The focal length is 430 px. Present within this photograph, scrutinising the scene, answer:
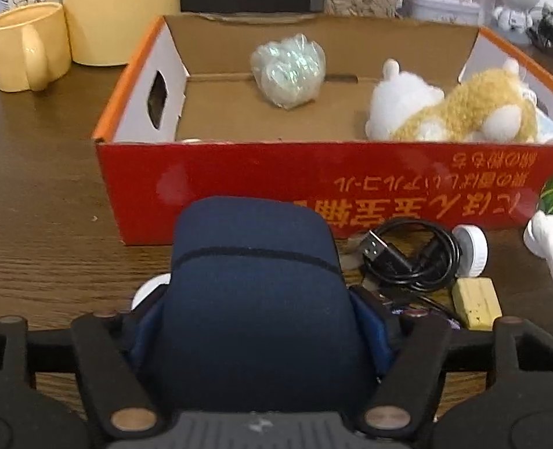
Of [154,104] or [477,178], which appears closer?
[477,178]

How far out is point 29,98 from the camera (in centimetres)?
38.1

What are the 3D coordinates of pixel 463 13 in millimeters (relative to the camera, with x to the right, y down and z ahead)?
(266, -289, 514)

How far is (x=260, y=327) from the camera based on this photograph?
112 mm

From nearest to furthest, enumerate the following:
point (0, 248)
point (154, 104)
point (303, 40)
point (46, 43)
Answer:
point (0, 248)
point (154, 104)
point (303, 40)
point (46, 43)

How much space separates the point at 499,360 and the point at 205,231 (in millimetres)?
94

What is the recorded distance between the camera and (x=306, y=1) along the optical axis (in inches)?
20.44

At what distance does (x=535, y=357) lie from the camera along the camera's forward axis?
83mm

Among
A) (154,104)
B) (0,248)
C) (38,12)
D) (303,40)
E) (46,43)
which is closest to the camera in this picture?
(0,248)

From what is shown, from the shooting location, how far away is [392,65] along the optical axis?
0.288m

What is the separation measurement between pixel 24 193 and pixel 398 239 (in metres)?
0.253

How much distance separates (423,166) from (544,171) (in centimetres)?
8.7

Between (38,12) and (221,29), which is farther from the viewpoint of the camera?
(38,12)

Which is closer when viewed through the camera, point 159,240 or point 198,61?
point 159,240

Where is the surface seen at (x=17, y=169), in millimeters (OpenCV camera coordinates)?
(-202, -39, 293)

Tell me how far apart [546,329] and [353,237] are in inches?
5.00

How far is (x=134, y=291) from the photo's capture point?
219mm

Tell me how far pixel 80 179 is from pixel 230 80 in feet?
0.605

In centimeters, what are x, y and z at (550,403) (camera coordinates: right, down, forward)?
(4.7, 3.2, 5.9)

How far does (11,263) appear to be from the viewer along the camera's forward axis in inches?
8.88

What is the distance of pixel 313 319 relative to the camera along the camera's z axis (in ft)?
0.379

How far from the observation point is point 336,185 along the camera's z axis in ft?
0.714

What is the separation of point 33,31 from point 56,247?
0.251 meters
